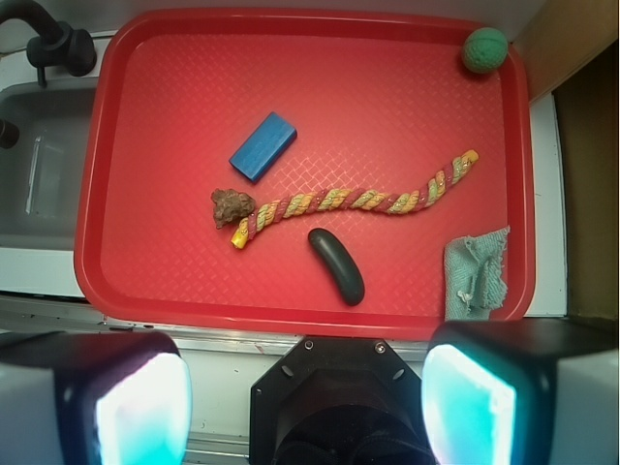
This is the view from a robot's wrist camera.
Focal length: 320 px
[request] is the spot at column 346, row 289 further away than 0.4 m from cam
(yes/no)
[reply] No.
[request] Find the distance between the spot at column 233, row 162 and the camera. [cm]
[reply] 30.0 cm.
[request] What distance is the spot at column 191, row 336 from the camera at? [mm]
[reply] 298 mm.
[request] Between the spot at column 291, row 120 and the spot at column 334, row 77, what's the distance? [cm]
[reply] 6.4 cm.
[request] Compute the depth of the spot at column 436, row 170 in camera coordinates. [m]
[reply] 0.306 m.
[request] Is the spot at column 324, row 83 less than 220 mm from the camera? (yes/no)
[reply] No.
